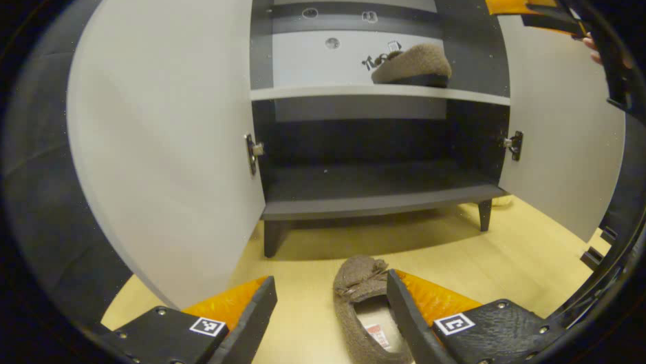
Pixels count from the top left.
**The shelf at (398,91) or pixel (507,151), which one's closer?**
the shelf at (398,91)

**Camera-to-shoe cabinet at (366,191) range?**
~43.3 cm

**Need depth of pixel (346,123) from the camera.**
~53.9 cm

**Estimate the distance that separates the shoe cabinet at (366,191) and the shelf at (398,91).**
~23.3 cm

**Between pixel (441,270) and pixel (272,246), what's closest to the camera?**
pixel (441,270)

**How far do you reckon pixel (346,123) is from pixel (507,151)?**
~39.1 cm

**Please report the distance between the lens and pixel (384,258).**
~40.6 cm

